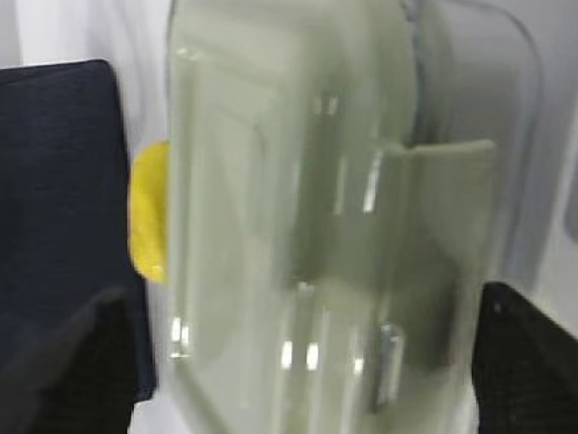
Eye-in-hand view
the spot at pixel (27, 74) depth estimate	16.8 in
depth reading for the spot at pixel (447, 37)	4.3 in
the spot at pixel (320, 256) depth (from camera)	4.5 in
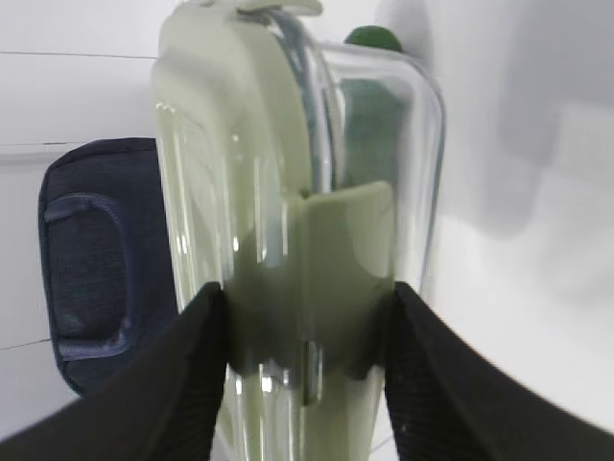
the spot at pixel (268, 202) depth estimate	3.4 in
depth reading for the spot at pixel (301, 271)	3.5 in
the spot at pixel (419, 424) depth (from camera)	3.3 in
